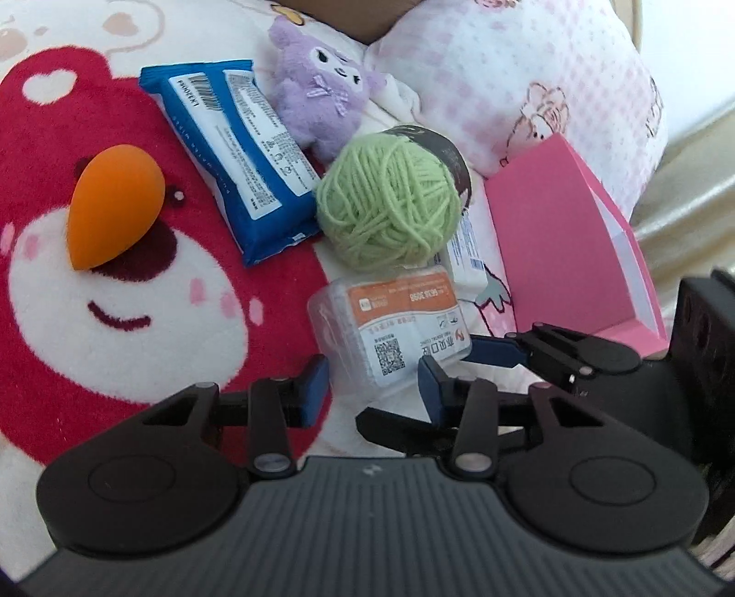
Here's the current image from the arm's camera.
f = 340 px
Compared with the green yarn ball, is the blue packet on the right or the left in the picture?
left
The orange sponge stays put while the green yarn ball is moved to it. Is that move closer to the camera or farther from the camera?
closer
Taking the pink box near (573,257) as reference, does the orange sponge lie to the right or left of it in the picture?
left
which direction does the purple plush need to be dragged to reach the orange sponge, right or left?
left
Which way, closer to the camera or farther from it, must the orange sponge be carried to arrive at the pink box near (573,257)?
farther
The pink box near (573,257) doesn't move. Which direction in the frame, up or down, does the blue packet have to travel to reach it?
down
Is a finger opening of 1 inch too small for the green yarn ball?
Yes.
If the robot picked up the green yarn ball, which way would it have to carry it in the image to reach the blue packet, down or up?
up
